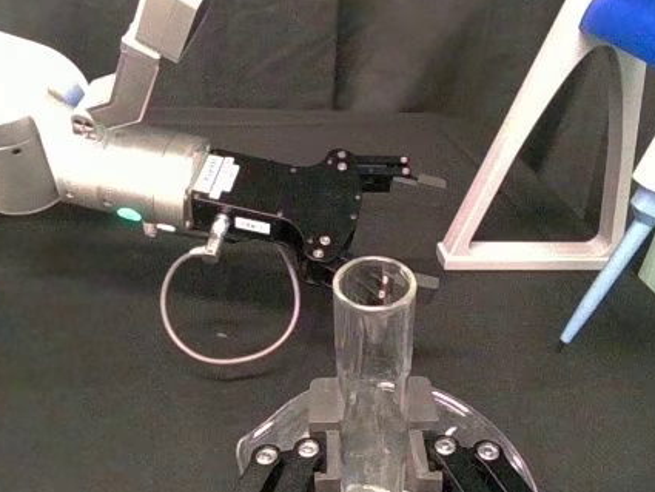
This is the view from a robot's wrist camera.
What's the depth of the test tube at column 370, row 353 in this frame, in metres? approximately 0.138 metres
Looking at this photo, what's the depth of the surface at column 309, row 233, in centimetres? approximately 34.3 centimetres
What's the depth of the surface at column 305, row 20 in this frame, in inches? approximately 28.4 inches
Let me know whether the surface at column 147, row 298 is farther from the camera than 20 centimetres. yes
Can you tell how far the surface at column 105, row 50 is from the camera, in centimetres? approximately 71.1 centimetres
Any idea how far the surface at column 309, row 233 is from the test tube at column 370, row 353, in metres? approximately 0.209 metres
